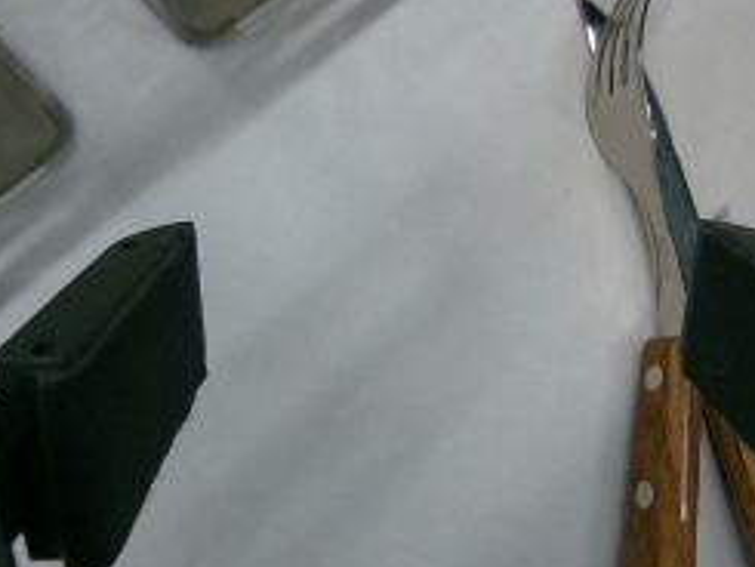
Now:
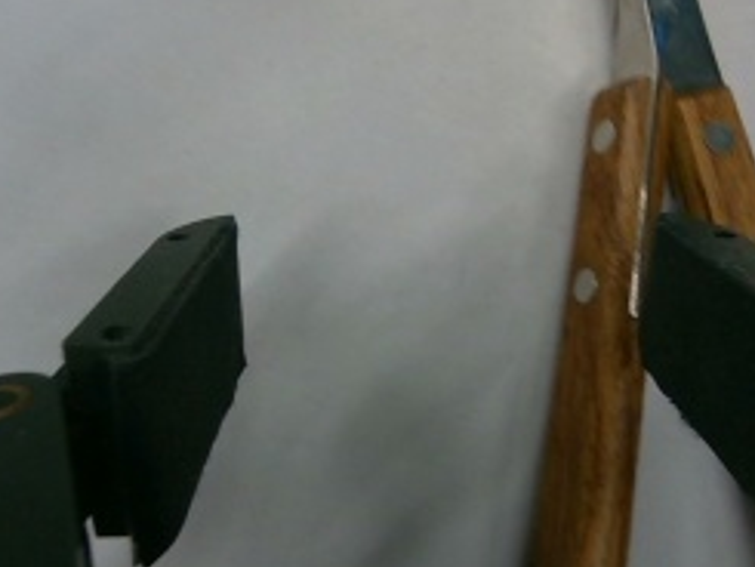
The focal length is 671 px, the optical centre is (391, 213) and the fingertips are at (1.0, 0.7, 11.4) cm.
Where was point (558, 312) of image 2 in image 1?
[622, 514]
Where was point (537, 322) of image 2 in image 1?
[606, 521]
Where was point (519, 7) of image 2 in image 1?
[586, 273]
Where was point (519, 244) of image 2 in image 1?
[588, 456]
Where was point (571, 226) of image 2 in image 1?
[629, 445]
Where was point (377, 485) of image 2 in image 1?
out of view
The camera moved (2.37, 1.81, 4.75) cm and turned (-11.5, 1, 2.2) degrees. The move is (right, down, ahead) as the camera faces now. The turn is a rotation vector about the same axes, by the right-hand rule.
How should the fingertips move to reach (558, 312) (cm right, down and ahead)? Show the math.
Same point in image 1: (622, 514)
Lens distortion: small
With the camera's turn undone = (622, 514) rotated by (11.5, -1, -2.2) degrees = (603, 355)
Parallax in x = 603 − 558 = 45 px
Pixels from centre = 603 − 391 = 212 px
Depth = (focal length × move right − pixels from centre × move ahead) / parallax = (671 × 2.37 − 212 × 4.75) / 45 = (1590.27 − 1007) / 45 = 583.27 / 45 = 13.0 cm
Right of the camera = (x − centre x) × depth / focal length = (558 − 391) × 13.0 / 671 = 3.2 cm
Down from the camera = (y − centre y) × depth / focal length = (312 − 213) × 13.0 / 671 = 1.9 cm
From the fingertips = (right, down, depth) − fingertips = (3.2, 1.9, 13.0) − (1.0, 0.7, 11.4) = (2.2, 1.2, 1.6) cm
Between the fingers? maybe
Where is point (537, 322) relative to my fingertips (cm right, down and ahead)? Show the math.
Same point in image 1: (606, 521)
Lens distortion: small
With the camera's turn undone = (606, 521) rotated by (11.5, -1, -2.2) degrees = (588, 361)
Parallax in x = 588 − 537 = 51 px
Pixels from centre = 588 − 391 = 197 px
Depth = (focal length × move right − pixels from centre × move ahead) / parallax = (671 × 2.37 − 197 × 4.75) / 51 = (1590.27 − 935.75) / 51 = 654.52 / 51 = 12.8 cm
Right of the camera = (x − centre x) × depth / focal length = (537 − 391) × 12.8 / 671 = 2.8 cm
Down from the camera = (y − centre y) × depth / focal length = (322 − 213) × 12.8 / 671 = 2.1 cm
From the fingertips = (right, down, depth) − fingertips = (2.8, 2.1, 12.8) − (1.0, 0.7, 11.4) = (1.8, 1.4, 1.4) cm
Between the fingers? maybe
